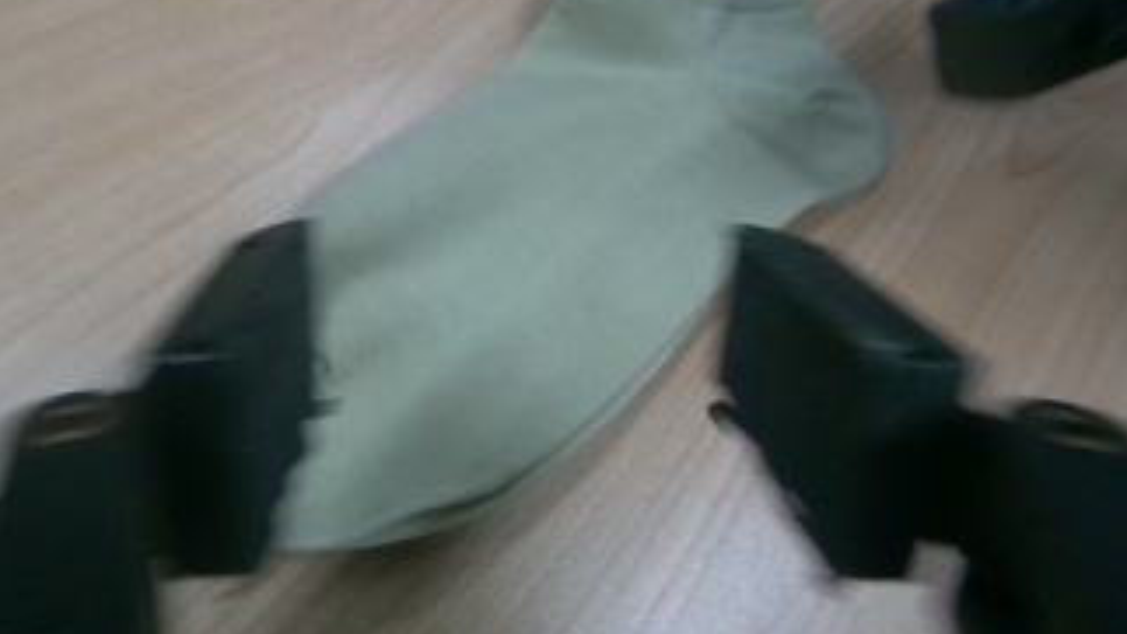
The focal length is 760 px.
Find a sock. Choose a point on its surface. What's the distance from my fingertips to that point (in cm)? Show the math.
Where the fingertips would meet: pixel (516, 306), depth ≈ 11.4 cm
Sock: pixel (551, 239), depth ≈ 17.2 cm
Forward = object depth - fingertip depth = 17.2 - 11.4 = 5.8 cm
Right of the fingertips ≈ 1.3 cm
Down from the fingertips ≈ -1.1 cm
Distance = √(forward² + right² + down²) = √(5.8² + 1.3² + (-1.1)²) = 6.0 cm
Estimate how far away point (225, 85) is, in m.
0.178
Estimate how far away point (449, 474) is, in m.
0.142
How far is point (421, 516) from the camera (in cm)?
13.5
